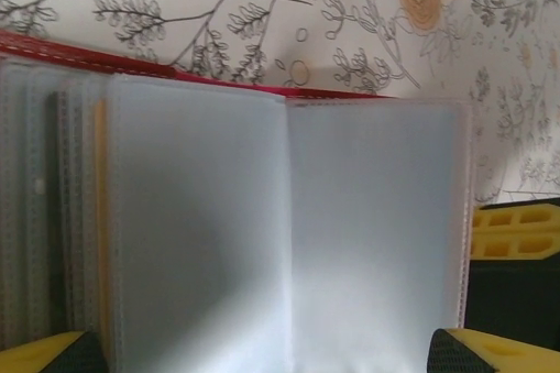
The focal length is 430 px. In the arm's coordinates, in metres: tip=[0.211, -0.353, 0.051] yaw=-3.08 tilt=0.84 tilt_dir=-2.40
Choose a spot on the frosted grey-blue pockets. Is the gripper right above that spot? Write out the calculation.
Frosted grey-blue pockets: pixel (286, 248)
Spot straight below the gripper: (212, 330)
Error right in the picture ~ 0.026 m
Error up in the picture ~ 0.018 m
Picture right, in the arm's axes = (cos(yaw), sin(yaw)) = (cos(-3.08), sin(-3.08)) = (-0.998, -0.062)
Picture up, in the arm's axes = (-sin(yaw), cos(yaw)) = (0.062, -0.998)
Move = error right * picture right + error up * picture up = 0.026 * (-0.998, -0.062) + 0.018 * (0.062, -0.998) = (-0.025, -0.020) m
Goal = tip + move = (0.211, -0.353) + (-0.025, -0.020) = (0.186, -0.373) m
Length of the move = sqrt((-0.025)**2 + (-0.020)**2) = 0.032 m
Lined up (within 0.02 m)? 0.032 >= 0.02, so no
